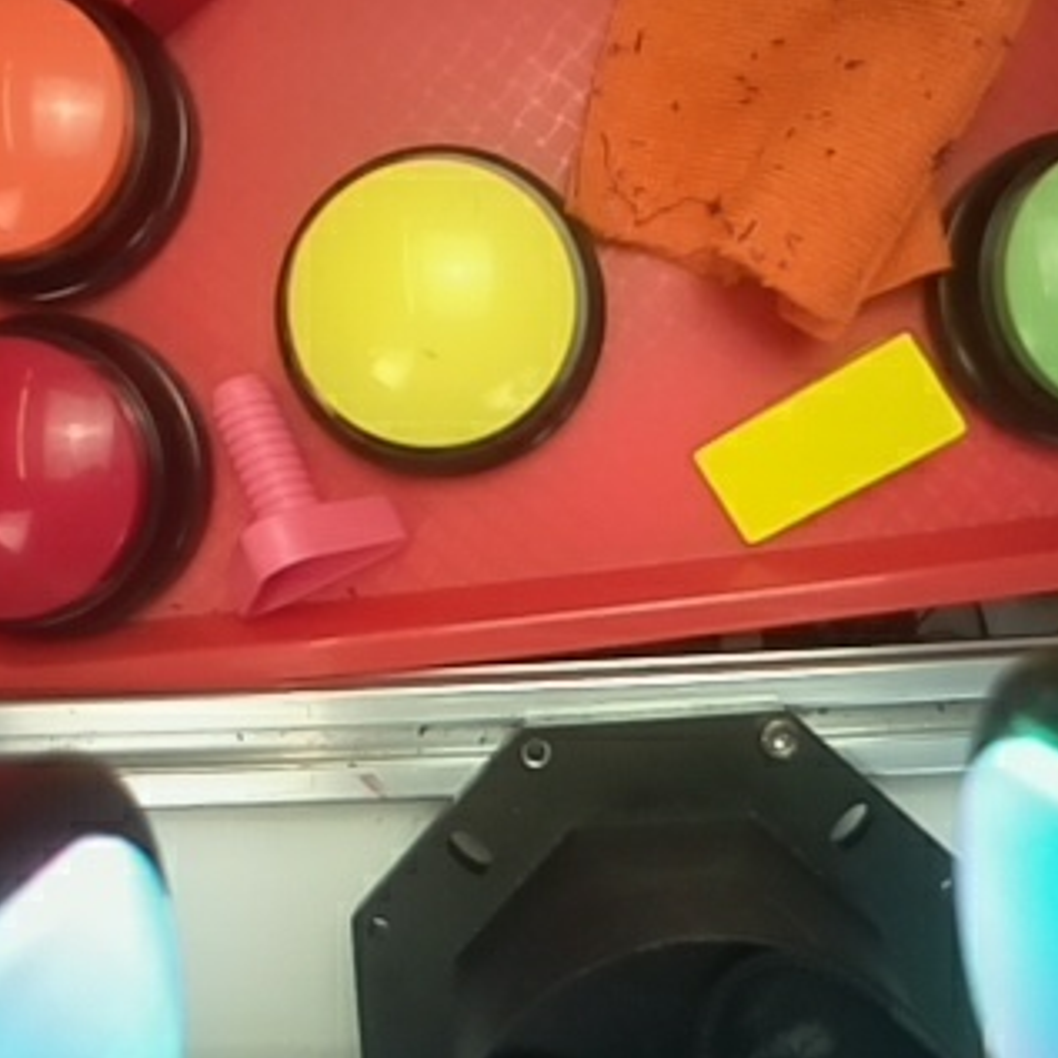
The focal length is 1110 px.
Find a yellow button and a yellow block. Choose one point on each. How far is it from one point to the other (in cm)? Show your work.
Yellow button: pixel (435, 308), depth ≈ 27.1 cm
Yellow block: pixel (832, 435), depth ≈ 28.9 cm
Gap across the image ≈ 10.6 cm
Depth gap = 28.9 - 27.1 = 1.8 cm
Total distance = √(gap across the image² + depth gap²) = √(10.6² + 1.8²) = 10.8 cm
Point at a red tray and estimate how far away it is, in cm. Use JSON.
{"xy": [532, 609], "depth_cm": 29.0}
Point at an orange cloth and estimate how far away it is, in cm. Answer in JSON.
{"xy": [806, 105], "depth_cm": 27.2}
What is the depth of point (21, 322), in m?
0.285
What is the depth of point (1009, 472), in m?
0.305
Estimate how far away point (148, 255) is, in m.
0.297
